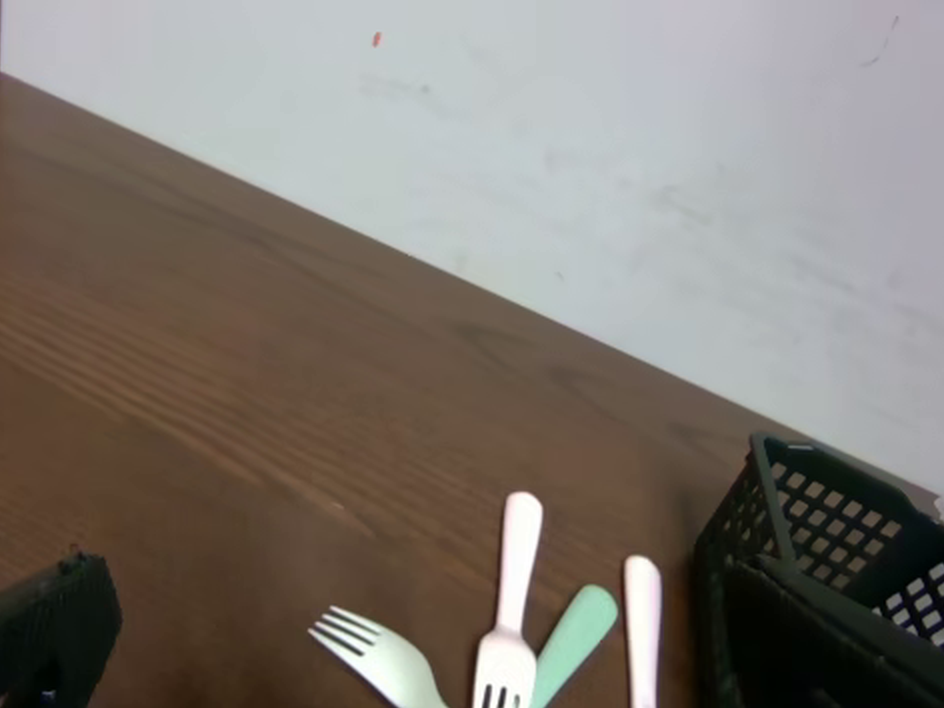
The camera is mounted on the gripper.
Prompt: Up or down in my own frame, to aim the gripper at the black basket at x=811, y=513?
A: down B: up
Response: A

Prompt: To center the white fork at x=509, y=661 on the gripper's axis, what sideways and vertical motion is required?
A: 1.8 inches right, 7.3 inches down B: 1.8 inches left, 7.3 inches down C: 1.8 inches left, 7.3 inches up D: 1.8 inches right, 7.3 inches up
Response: A

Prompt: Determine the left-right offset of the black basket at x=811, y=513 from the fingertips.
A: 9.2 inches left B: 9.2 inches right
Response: B

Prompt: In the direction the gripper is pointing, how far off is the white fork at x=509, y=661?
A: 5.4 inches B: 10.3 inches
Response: A

